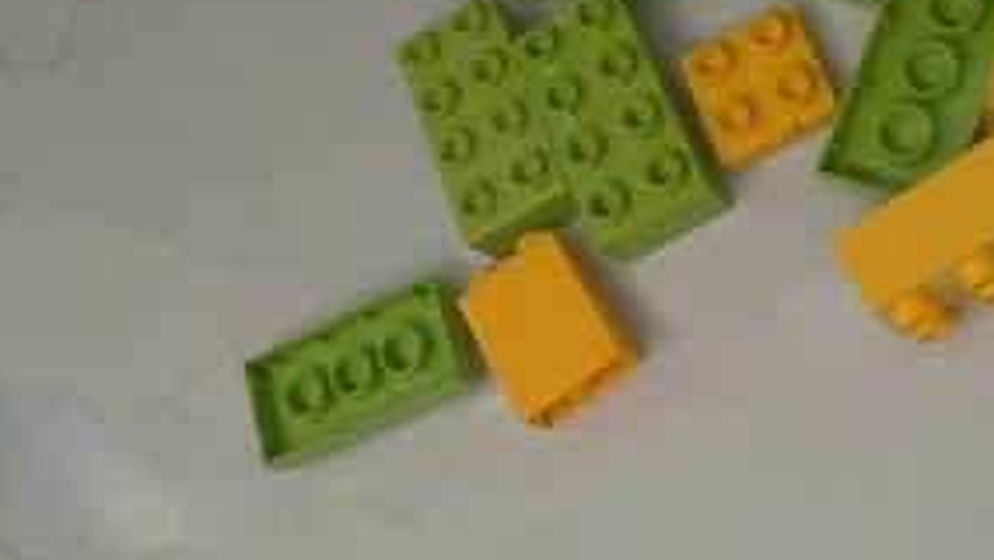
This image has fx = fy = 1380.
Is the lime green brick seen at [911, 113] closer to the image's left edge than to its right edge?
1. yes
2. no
2
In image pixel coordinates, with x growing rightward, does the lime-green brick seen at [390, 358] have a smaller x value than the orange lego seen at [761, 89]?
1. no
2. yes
2
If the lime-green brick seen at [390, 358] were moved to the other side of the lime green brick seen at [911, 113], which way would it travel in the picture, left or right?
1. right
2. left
1
